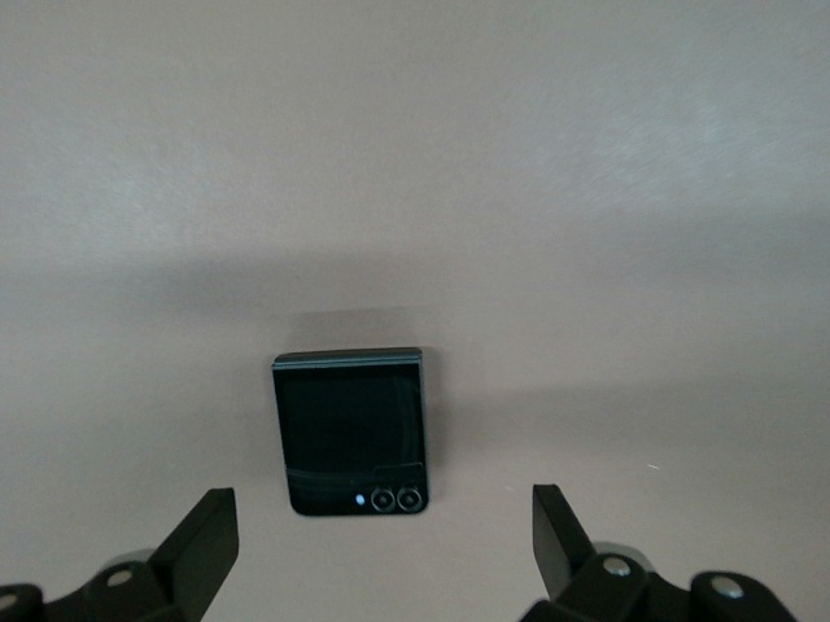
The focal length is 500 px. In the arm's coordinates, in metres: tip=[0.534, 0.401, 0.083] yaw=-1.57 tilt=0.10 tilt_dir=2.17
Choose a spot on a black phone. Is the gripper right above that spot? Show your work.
Black phone: at (350, 404)
Where the gripper would land: (405, 416)
Error right in the image ≈ -0.025 m
Error up in the image ≈ 0.006 m
Image right, in the arm's axes = (cos(yaw), sin(yaw)) = (cos(-1.57), sin(-1.57)) = (0.001, -1.000)
Image up, in the arm's axes = (-sin(yaw), cos(yaw)) = (1.000, 0.001)
Move = error right × image right + error up × image up = -0.025 × (0.001, -1.000) + 0.006 × (1.000, 0.001) = (0.006, 0.025) m
Target = tip + move = (0.534, 0.401) + (0.006, 0.025) = (0.540, 0.426) m
Distance to move = √(0.006² + 0.025²) = 0.026 m
Lined up (within 0.02 m)? 0.026 ≥ 0.02, so no
